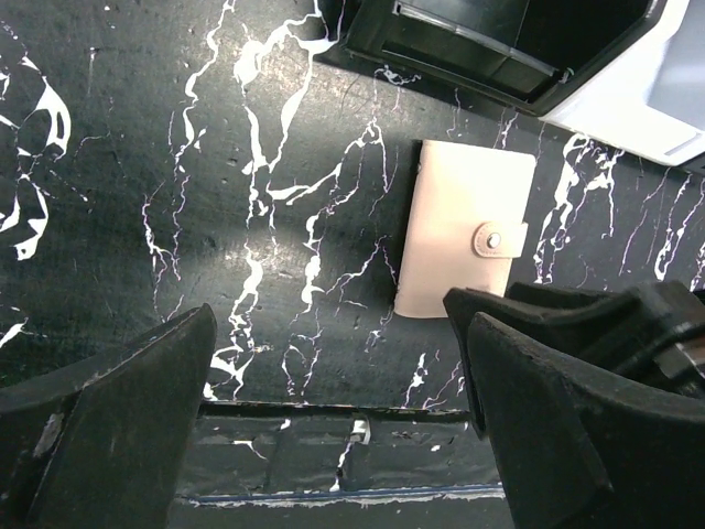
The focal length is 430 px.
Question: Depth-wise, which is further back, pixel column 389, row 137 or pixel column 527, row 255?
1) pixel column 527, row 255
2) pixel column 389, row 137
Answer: 1

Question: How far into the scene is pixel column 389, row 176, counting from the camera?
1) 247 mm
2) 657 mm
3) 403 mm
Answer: 1

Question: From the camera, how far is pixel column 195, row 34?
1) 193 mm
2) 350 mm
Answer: 1

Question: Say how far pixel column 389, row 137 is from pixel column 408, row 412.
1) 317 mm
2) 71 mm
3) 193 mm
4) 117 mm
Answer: 3

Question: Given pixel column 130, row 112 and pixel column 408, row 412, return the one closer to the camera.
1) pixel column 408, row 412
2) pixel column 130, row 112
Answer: 2

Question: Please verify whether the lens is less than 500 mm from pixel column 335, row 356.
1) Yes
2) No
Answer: 1

